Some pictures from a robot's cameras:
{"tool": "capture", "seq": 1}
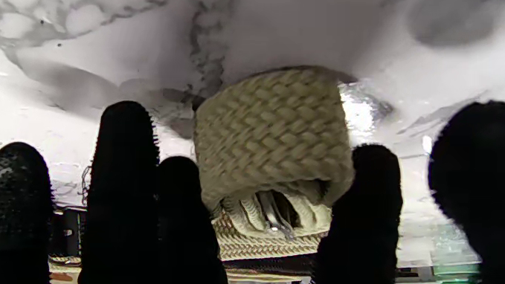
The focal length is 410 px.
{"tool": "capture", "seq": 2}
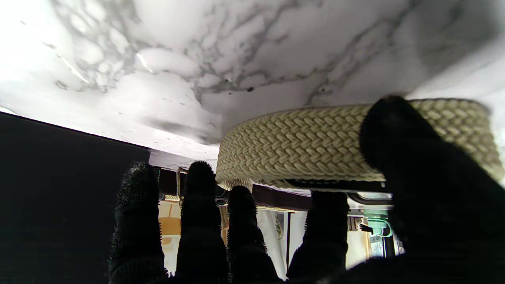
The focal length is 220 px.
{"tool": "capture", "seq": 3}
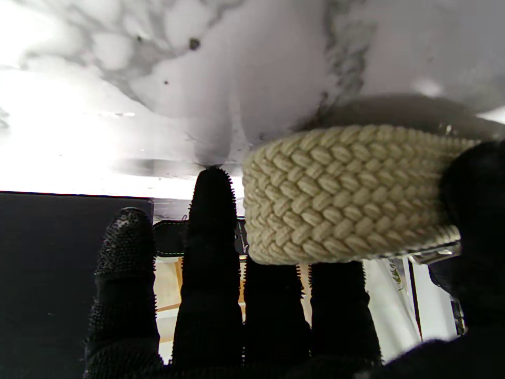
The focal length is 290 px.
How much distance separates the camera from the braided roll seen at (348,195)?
71 millimetres.
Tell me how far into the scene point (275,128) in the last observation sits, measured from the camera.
98 millimetres.
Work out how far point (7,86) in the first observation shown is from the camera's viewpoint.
117 millimetres.
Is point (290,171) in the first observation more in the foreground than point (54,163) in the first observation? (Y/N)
Y.
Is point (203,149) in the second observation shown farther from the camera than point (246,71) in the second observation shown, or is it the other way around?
Point (203,149) in the second observation shown.
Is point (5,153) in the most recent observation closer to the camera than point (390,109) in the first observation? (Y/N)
Y.
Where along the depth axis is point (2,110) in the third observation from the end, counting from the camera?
132 millimetres.
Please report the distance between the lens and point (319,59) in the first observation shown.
119 millimetres.
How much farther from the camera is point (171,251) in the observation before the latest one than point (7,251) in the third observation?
572 millimetres.
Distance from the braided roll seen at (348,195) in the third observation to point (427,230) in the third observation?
23 millimetres.
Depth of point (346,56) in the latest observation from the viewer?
65 millimetres.
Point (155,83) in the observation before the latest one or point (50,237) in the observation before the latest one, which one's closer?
Point (155,83) in the observation before the latest one.
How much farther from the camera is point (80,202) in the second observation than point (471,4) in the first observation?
44 millimetres.
